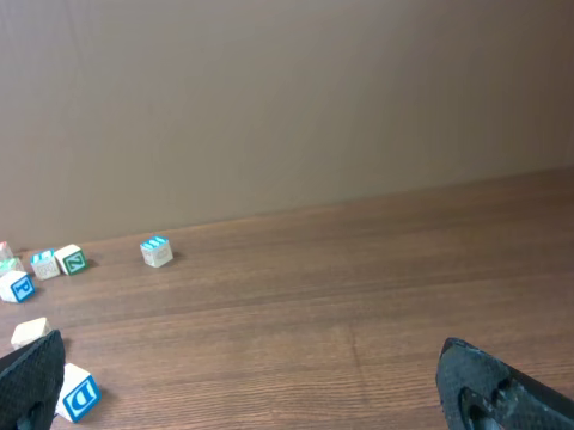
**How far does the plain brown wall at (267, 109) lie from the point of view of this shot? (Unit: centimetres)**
57.0 cm.

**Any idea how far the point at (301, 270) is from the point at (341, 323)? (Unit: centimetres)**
10.3 cm.

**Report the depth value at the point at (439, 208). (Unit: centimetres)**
57.9 cm.

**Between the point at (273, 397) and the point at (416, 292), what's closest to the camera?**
The point at (273, 397).

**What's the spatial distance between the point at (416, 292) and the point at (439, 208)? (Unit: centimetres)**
20.6 cm.

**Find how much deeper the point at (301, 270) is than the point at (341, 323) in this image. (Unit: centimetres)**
9.0 cm.

